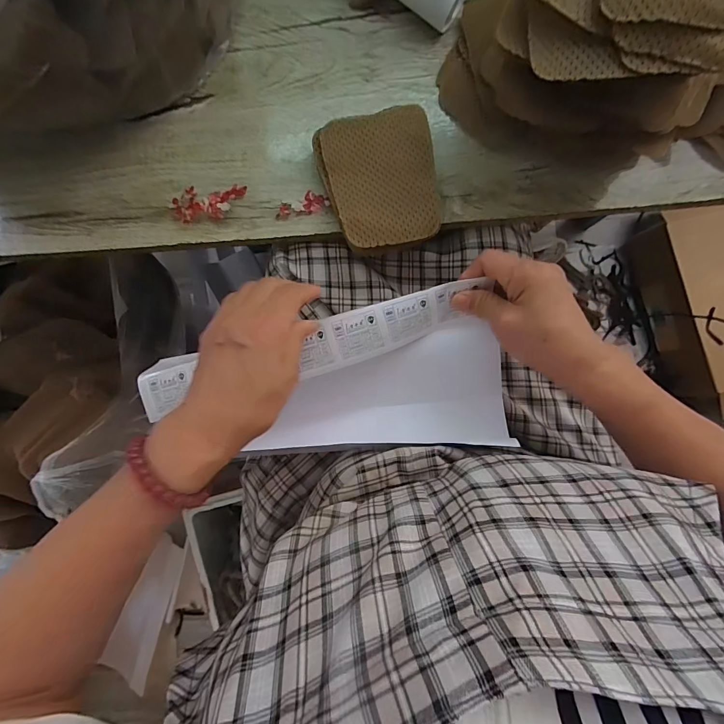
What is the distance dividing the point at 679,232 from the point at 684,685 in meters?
0.913

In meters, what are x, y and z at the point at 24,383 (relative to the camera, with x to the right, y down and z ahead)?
(-0.474, 0.031, 0.537)

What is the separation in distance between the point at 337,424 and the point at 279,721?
241 millimetres

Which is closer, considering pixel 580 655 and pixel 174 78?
pixel 580 655

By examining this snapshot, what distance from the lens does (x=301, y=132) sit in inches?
14.73

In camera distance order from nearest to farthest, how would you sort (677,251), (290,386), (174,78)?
(290,386) < (174,78) < (677,251)

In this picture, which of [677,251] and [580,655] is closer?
[580,655]

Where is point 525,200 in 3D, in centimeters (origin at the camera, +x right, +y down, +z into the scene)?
(15.5, -15.4, 36.3)

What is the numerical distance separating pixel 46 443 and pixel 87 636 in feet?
1.222

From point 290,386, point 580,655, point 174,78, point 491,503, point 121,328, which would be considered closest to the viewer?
point 580,655

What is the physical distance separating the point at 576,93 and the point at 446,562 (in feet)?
1.071

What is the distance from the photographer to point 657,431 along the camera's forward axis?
26.2cm

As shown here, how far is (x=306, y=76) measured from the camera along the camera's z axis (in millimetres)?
379

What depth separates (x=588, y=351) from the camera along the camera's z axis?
260 mm

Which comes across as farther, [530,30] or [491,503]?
[530,30]

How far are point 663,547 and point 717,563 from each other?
0.029 m

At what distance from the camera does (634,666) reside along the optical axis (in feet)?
0.451

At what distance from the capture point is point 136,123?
1.244 feet

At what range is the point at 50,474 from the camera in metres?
0.467

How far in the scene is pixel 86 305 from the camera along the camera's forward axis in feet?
1.903

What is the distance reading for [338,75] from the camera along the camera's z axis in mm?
377

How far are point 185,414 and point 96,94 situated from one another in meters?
0.293

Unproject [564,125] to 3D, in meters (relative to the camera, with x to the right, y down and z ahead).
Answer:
(0.161, -0.188, 0.304)
